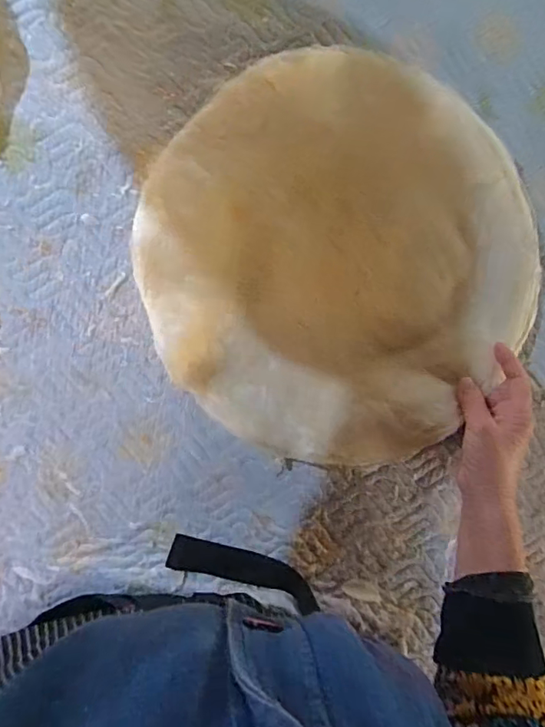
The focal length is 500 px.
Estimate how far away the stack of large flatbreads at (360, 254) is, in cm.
46.0
